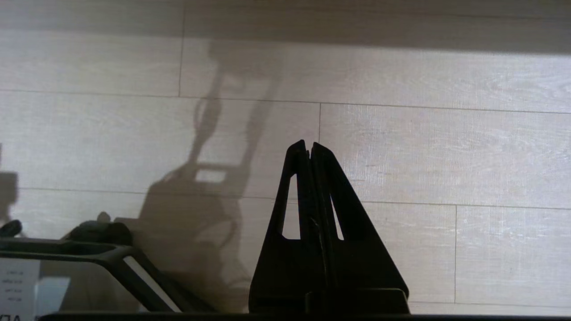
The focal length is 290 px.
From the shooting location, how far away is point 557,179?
592 mm

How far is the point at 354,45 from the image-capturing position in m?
0.591

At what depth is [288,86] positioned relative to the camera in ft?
1.924

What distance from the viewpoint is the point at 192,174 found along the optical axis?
576 millimetres

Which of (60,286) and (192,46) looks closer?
(60,286)

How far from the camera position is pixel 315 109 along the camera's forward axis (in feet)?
1.920

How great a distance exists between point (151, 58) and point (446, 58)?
60.7 centimetres

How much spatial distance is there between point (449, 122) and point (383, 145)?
14.8 centimetres

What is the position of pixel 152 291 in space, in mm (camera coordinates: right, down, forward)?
(-165, 163, 352)

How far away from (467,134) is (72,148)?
0.807m

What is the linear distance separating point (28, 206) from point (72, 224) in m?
0.095

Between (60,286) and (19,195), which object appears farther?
(19,195)

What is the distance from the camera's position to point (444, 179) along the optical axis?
585 millimetres

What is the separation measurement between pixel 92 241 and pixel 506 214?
81.2cm

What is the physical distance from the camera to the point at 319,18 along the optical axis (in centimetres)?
59.2

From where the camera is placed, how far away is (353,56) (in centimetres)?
59.1

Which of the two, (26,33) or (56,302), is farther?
(26,33)

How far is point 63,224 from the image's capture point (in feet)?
1.858

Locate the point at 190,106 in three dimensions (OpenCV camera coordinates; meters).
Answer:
(-0.193, -0.108, 0.582)

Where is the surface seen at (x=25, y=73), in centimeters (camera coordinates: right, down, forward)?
(-52.8, -17.5, 57.9)

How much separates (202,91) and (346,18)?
0.332 meters
